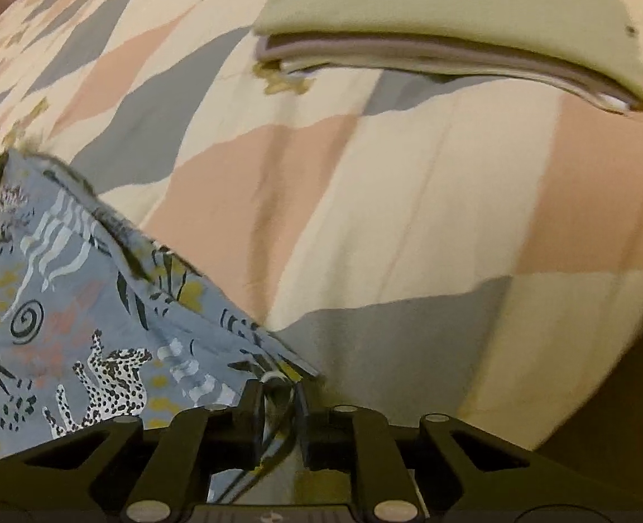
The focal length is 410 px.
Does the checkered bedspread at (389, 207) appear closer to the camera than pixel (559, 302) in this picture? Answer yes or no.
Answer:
no
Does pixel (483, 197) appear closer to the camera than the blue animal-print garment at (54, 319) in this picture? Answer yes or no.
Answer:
yes
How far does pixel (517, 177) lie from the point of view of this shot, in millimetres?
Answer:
190 mm
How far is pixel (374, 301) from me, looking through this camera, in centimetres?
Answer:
18.6 cm
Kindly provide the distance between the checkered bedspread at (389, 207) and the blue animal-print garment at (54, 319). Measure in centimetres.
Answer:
22.3 cm
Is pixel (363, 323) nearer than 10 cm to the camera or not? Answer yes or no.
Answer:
no
